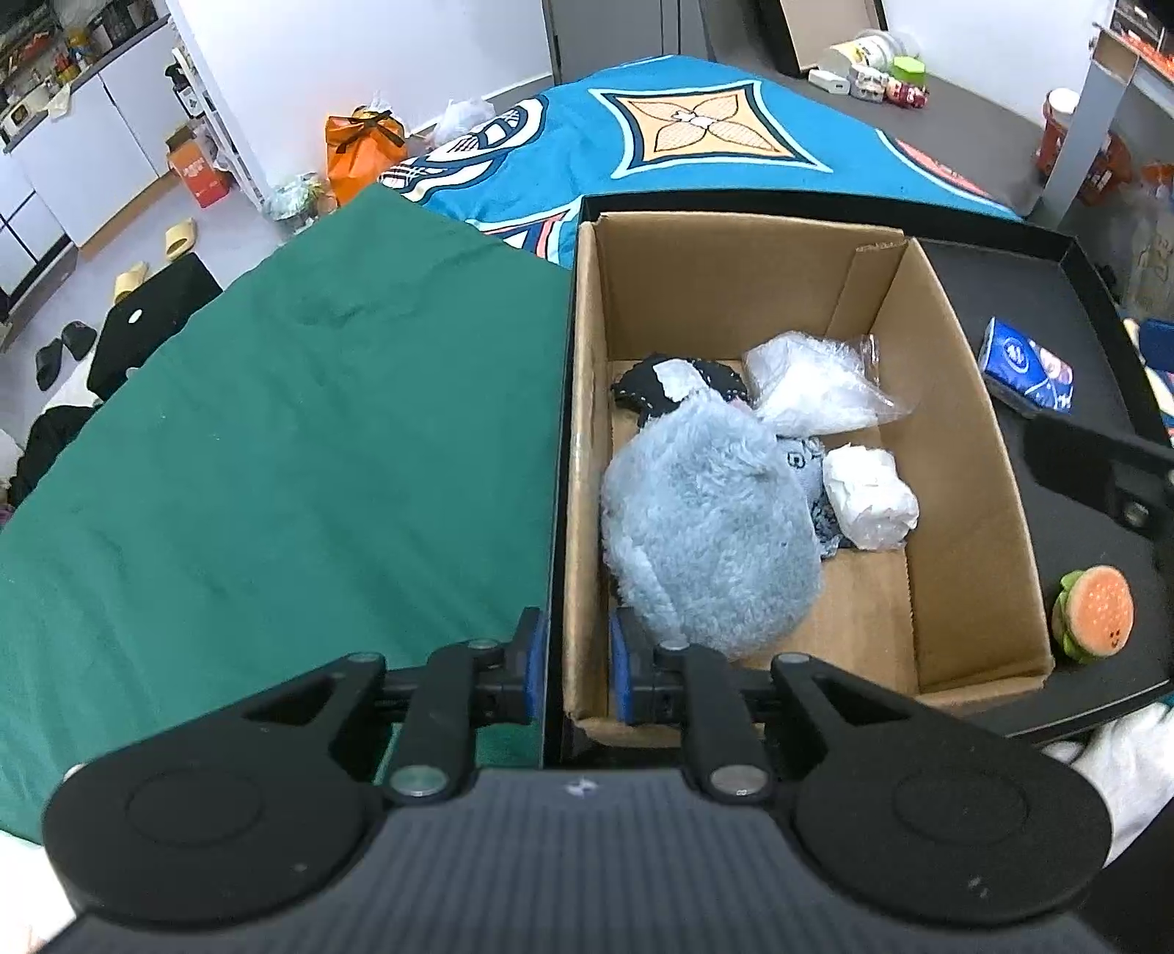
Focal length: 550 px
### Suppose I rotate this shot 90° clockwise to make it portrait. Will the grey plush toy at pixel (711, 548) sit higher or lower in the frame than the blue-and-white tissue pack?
higher

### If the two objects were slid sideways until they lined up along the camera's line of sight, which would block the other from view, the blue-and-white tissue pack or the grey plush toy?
the grey plush toy

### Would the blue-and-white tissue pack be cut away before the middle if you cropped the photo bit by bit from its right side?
yes

